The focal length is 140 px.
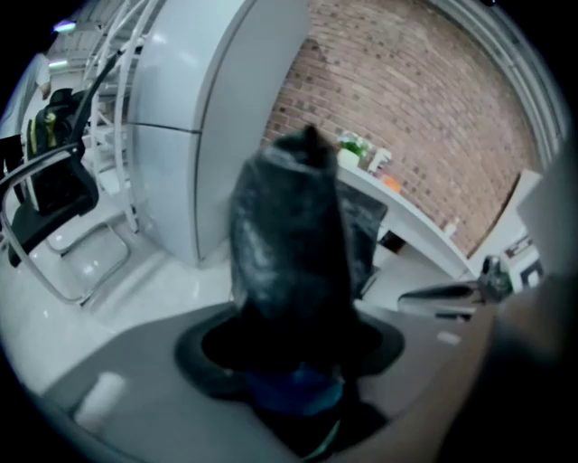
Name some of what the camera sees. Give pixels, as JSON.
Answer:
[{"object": "umbrella", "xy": [291, 245]}]

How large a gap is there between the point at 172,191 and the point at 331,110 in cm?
88.0

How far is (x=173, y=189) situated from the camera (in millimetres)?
401

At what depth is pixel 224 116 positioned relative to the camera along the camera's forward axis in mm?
363

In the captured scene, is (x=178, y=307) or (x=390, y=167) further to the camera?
(x=390, y=167)

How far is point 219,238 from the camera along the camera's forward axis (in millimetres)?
807

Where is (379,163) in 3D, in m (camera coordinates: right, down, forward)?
(0.484, -0.369, 0.608)

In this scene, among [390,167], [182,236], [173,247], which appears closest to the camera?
[182,236]

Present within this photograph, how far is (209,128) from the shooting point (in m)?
0.34

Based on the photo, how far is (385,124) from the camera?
555 millimetres

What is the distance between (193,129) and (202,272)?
2.247 ft

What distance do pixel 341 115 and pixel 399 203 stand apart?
690 mm

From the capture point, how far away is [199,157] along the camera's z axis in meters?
0.38

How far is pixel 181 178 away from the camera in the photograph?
1.220 ft

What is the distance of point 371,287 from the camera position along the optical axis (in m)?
0.88

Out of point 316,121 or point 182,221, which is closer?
point 182,221

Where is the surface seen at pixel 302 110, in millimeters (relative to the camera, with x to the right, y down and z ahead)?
(72, -700, 633)

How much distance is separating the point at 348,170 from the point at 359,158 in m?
0.56
